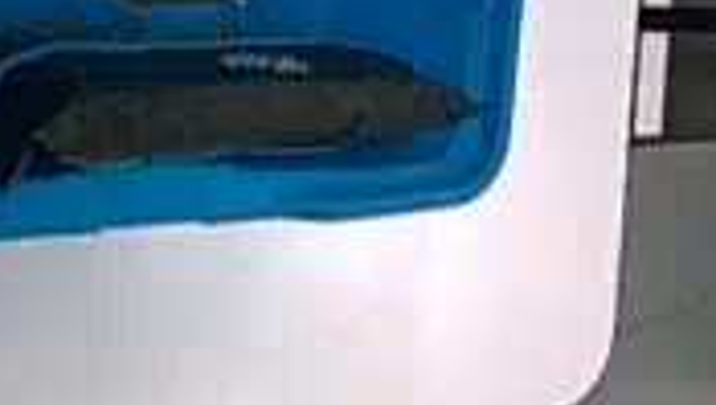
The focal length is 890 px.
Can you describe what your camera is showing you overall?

The view is a blurry close-up of a blue recessed area with a wide white border that has a rounded corner. A long, dark, pointed object sits in the blue area. Grey surfaces and a dark strip with a white patch appear along the right side.

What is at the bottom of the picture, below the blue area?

A smooth white surface

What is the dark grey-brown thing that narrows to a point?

It is a long, dark object with a pointed end, though the picture is too blurry to say exactly what it is.

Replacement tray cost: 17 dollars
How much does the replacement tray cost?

The replacement tray costs 17 dollars.

Tell me the distance from the viewpoint to the point at <38, 87>. Give it in cm.

20.4 centimeters.

Depth check: which is nearer the camera, the point located at <263, 112> or the bin located at <411, 198>?

The point located at <263, 112>.

Estimate, in the real 3D scene, the distance from the point at <38, 87> to the bin located at <411, 198>. Give it in cm.

10.6 centimeters.

